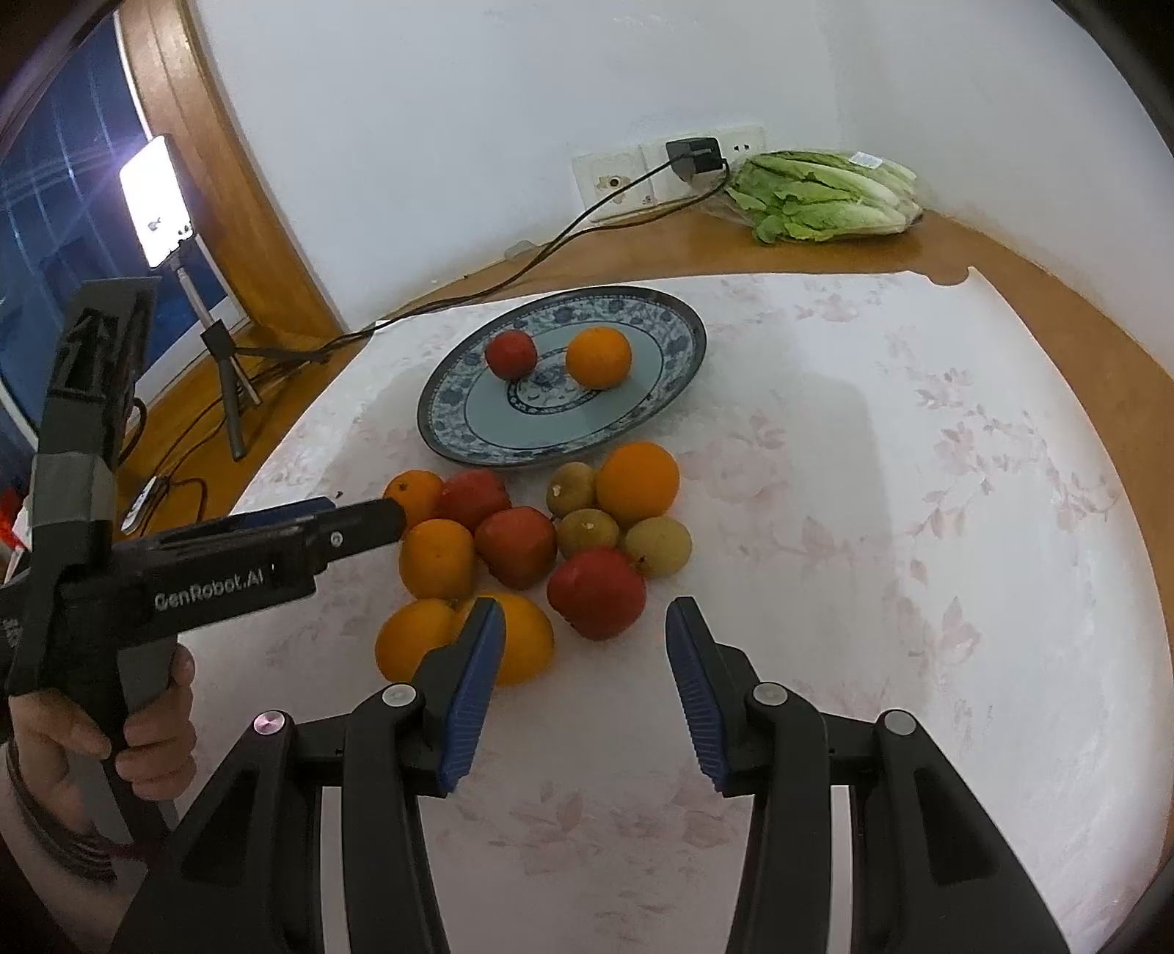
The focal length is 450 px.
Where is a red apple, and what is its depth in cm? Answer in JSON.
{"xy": [596, 593], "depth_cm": 14.4}
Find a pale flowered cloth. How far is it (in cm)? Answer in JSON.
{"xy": [918, 514], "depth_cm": 15.0}
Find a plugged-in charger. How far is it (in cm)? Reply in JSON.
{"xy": [694, 158], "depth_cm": 38.6}
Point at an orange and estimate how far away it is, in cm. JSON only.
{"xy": [518, 635], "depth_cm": 14.5}
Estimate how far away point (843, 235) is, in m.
0.317
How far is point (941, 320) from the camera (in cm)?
21.6
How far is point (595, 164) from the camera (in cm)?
42.8
